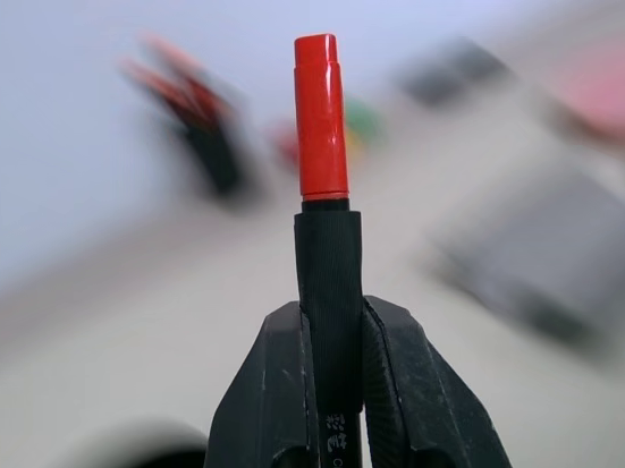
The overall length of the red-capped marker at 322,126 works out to 0.035 m.
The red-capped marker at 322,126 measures 0.010 m across.
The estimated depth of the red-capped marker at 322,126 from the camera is 0.094 m.
